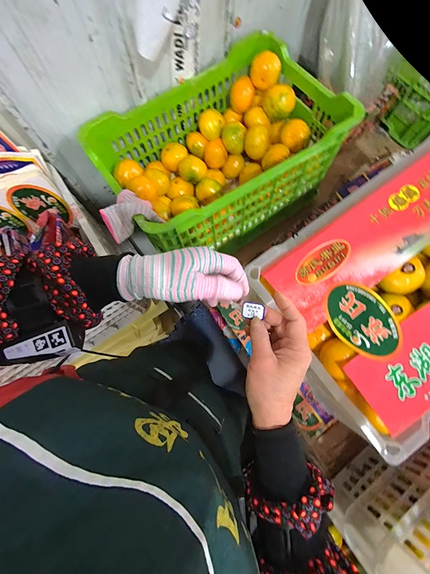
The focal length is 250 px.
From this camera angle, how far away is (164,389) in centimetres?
33.7

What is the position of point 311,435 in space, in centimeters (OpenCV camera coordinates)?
(20.8, 31.9, 54.4)

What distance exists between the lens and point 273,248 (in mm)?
420

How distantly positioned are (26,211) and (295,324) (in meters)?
0.557

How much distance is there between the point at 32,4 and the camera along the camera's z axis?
1.102 feet

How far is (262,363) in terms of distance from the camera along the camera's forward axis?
266 mm

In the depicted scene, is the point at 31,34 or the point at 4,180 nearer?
the point at 31,34

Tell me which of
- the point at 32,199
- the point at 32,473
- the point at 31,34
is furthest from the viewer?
the point at 32,199

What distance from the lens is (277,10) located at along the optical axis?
55.8cm

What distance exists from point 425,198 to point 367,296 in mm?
190

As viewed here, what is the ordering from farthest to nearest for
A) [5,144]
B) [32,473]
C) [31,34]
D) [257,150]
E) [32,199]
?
[257,150] > [32,199] > [5,144] > [31,34] > [32,473]

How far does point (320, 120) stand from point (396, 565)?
756 millimetres

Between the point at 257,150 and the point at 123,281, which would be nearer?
the point at 123,281

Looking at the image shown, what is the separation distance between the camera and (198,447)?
23.0 cm

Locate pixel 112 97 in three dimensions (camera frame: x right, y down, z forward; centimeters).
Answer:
(-20.7, -38.2, 51.1)

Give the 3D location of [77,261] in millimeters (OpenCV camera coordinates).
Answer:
(-153, -28, 280)

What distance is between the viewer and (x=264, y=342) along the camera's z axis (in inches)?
11.07

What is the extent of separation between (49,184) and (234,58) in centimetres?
48.1

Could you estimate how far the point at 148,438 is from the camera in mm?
196

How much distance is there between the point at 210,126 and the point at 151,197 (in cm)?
23.5

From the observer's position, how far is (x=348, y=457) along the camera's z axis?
1.745ft

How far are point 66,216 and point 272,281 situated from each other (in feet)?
1.553

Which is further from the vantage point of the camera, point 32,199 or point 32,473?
point 32,199
